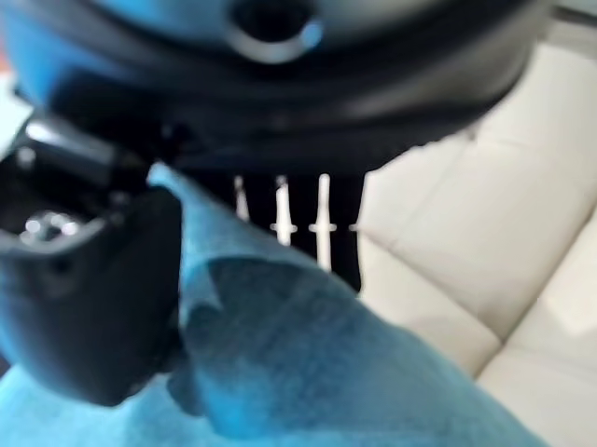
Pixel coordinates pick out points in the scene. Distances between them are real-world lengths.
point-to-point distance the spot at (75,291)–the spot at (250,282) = 0.044 meters.
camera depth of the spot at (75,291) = 0.051 meters.
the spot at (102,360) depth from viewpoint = 0.061 meters.
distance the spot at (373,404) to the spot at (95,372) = 0.067 meters.
